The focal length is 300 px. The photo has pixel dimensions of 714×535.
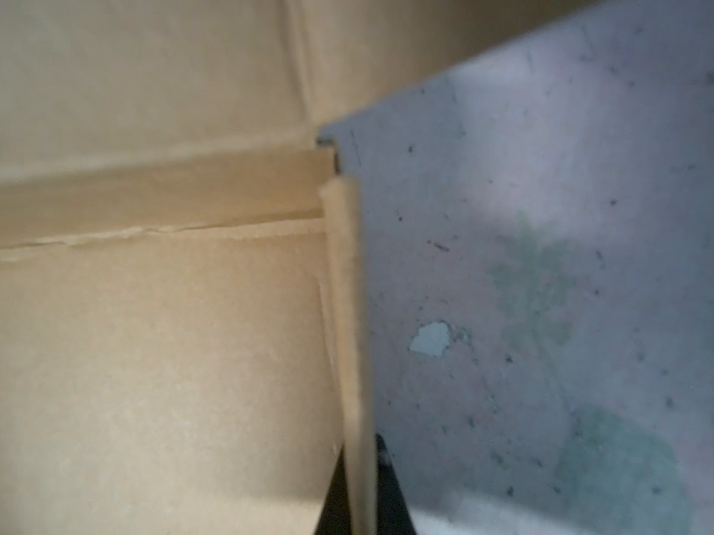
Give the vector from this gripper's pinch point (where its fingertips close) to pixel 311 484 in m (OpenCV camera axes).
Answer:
(-0.015, 0.012, 0.003)

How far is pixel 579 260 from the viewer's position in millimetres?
81

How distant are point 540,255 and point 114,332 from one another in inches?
5.17

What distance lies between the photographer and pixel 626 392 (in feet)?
0.26

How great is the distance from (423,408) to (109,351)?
0.10 metres

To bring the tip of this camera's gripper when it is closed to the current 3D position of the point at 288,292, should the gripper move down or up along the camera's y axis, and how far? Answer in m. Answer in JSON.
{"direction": "up", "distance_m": 0.047}

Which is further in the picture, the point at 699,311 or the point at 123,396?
the point at 123,396

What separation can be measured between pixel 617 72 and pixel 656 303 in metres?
0.06

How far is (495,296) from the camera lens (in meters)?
0.09

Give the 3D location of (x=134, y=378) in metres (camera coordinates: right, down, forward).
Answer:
(-0.073, 0.034, 0.098)

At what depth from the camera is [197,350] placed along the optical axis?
0.313 ft

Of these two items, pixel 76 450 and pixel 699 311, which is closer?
pixel 699 311

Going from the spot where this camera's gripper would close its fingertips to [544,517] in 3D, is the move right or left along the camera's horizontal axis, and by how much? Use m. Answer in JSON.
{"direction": "right", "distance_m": 0.056}

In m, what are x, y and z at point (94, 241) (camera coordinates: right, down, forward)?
(-0.081, -0.007, 0.094)

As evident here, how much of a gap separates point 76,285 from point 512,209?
134 mm

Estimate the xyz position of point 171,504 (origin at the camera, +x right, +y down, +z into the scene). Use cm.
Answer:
(-6.4, 7.7, 10.1)

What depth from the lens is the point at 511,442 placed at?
0.286 feet

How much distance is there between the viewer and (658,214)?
77 mm

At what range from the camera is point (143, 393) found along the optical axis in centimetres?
9.8

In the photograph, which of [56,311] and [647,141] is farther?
[56,311]

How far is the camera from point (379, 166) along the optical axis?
8.9cm

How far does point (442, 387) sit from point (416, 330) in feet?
0.06

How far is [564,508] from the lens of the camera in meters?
0.09

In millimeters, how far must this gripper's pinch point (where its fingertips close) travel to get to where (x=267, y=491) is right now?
34
